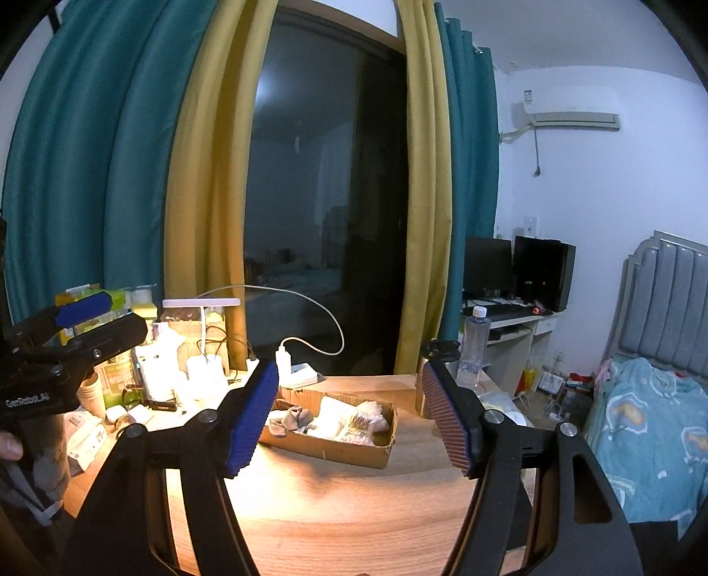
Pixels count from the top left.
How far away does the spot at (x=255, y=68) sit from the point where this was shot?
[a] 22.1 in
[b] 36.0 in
a
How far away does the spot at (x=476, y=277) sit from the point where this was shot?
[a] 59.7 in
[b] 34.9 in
a
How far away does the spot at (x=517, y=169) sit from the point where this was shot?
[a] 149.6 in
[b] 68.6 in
b
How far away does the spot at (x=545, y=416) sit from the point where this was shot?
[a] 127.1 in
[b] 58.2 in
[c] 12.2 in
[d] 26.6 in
b
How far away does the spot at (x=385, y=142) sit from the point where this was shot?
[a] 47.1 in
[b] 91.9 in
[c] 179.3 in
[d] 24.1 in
a
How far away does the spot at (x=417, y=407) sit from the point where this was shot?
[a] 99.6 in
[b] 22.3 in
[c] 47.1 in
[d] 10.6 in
b
